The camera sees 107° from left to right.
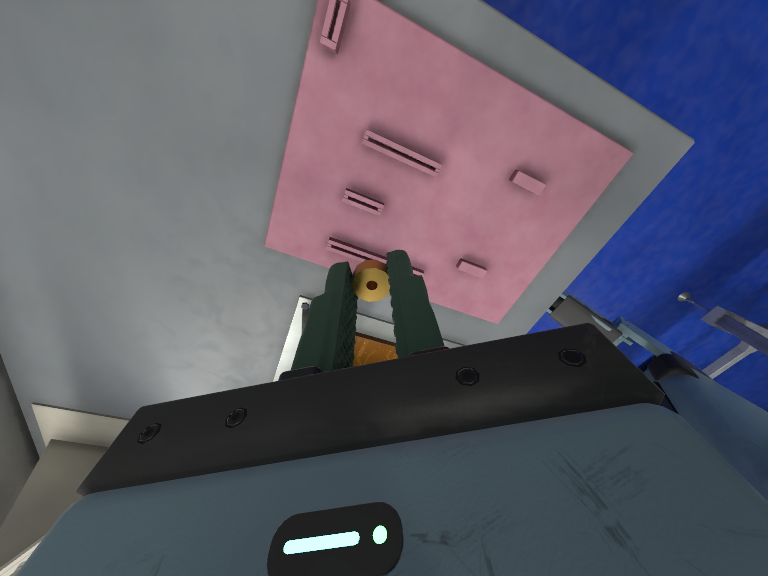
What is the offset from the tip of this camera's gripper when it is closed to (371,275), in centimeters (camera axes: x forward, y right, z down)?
(-1.3, 0.1, 0.2)

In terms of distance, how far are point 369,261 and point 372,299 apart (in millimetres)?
20

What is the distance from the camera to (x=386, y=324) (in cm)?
33.1

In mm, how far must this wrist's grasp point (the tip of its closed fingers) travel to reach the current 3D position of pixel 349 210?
123

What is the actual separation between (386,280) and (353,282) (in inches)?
0.64

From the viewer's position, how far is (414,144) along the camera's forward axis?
230mm

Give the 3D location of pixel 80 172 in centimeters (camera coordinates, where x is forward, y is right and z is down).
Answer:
(23.5, -25.0, -9.5)

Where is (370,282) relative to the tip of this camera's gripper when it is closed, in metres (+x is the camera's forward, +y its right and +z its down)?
(-0.002, 0.000, 0.005)

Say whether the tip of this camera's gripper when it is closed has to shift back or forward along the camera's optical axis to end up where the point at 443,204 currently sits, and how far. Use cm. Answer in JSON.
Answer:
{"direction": "forward", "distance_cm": 10.4}

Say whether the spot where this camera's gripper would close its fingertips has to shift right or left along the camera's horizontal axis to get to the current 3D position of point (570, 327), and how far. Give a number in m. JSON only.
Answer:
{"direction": "right", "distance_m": 0.048}

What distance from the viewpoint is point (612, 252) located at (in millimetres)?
1235

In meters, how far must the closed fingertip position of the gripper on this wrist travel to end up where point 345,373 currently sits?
0.09

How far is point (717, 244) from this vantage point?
1.24 meters

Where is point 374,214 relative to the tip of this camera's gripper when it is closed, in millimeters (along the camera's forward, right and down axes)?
(106, -2, -58)

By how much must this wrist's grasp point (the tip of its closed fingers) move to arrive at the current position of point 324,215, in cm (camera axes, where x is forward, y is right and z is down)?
(10.5, -4.7, -5.7)

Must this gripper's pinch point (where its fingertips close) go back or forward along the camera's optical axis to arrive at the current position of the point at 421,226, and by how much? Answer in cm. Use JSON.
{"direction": "forward", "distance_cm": 11.5}

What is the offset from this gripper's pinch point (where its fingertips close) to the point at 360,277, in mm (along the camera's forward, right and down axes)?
(-13, -5, 3)

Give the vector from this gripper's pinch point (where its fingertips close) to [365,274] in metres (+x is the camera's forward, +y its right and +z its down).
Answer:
(-0.013, -0.002, 0.002)

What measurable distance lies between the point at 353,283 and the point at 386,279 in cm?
1.6

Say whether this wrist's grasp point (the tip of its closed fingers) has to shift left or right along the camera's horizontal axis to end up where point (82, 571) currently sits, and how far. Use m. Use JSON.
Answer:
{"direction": "left", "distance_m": 0.039}
